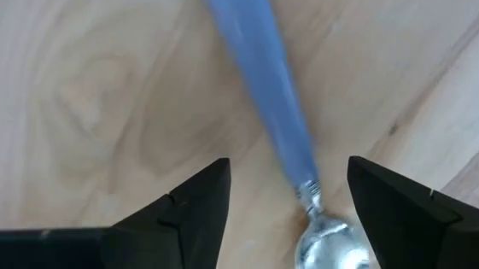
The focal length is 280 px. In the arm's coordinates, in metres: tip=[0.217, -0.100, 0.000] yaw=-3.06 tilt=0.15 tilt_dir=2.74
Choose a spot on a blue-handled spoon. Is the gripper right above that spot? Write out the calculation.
Blue-handled spoon: pixel (272, 132)
Spot straight below the gripper: (283, 155)
Gap right in the image ≈ -0.004 m
Gap up in the image ≈ 0.011 m
Image right, in the arm's axes = (cos(yaw), sin(yaw)) = (cos(-3.06), sin(-3.06)) = (-0.997, -0.082)
Image up, in the arm's axes = (-sin(yaw), cos(yaw)) = (0.082, -0.997)
Move = gap right · image right + gap up · image up = -0.004 · (-0.997, -0.082) + 0.011 · (0.082, -0.997) = (0.005, -0.011) m
Goal = tip + move = (0.217, -0.100) + (0.005, -0.011) = (0.222, -0.111) m
Length of the move = √(0.005² + (-0.011)²) = 0.012 m
Lined up (within 0.02 m)? 0.012 < 0.02, so yes
